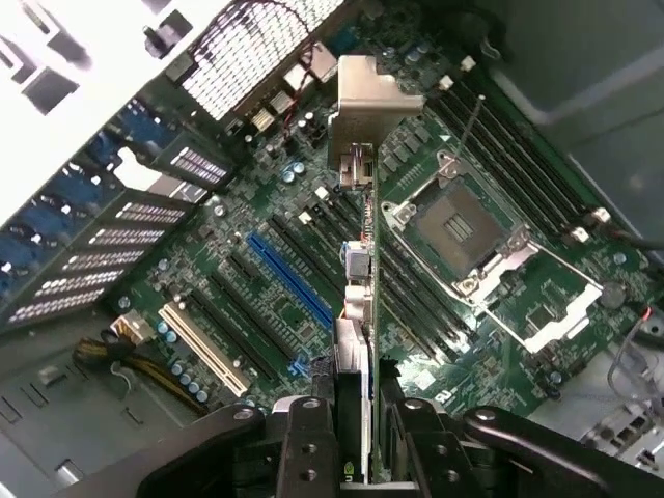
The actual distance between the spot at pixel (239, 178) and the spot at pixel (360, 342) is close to 7.9 inches.
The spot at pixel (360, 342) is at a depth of 5.5 inches.
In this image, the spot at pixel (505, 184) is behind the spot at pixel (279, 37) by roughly 2.5 inches.
